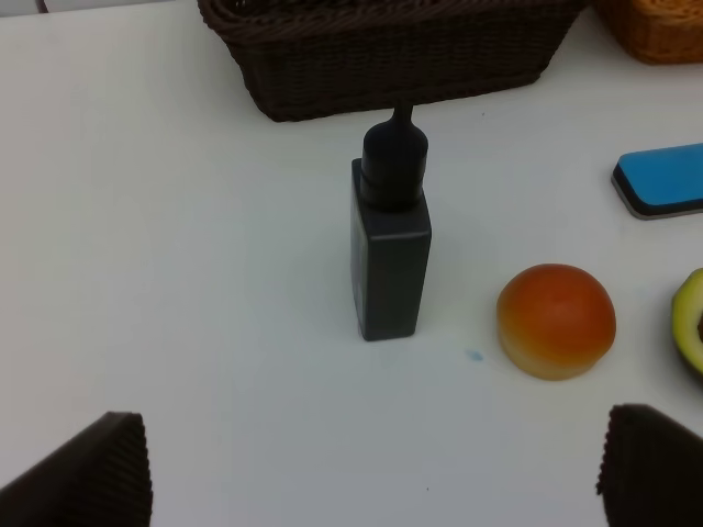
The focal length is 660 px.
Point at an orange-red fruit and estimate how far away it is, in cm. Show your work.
Position in the image: (555, 310)
Edge pixels: (498, 322), (615, 322)
Span in the image = 615 - 498 = 117 px
Actual span ≈ 6.5 cm
Distance = focal length · actual span / span in the image = 660 · 6.5 / 117 = 36.7 cm
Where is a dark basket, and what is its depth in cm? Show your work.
Position in the image: (313, 57)
Edge pixels: (235, 60), (549, 60)
Span in the image = 549 - 235 = 314 px
Actual span ≈ 25.3 cm
Distance = focal length · actual span / span in the image = 660 · 25.3 / 314 = 53.2 cm
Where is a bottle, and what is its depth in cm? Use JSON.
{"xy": [391, 230], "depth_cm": 33.1}
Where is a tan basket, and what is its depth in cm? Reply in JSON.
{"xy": [660, 32], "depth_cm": 56.9}
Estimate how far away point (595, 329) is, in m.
0.373
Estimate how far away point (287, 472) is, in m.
0.363
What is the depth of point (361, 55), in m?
0.499
